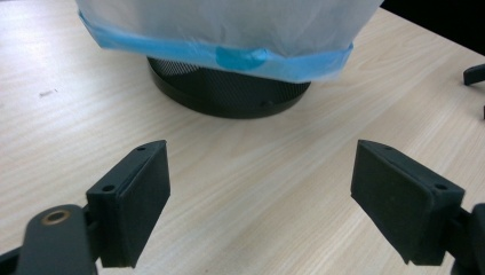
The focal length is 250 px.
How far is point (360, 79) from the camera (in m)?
0.329
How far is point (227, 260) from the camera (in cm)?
15.8
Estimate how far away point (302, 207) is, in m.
0.191
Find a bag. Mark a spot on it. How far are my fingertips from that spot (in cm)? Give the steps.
Where the fingertips would meet: pixel (263, 154), depth ≈ 11.4 cm
Bag: pixel (277, 39), depth ≈ 15.3 cm
Forward = object depth − fingertip depth = 15.3 − 11.4 = 3.9 cm
Right of the fingertips ≈ 1.2 cm
Down from the fingertips ≈ -6.8 cm
Straight-line distance = √(forward² + right² + down²) = √(3.9² + 1.2² + (-6.8)²) = 7.9 cm
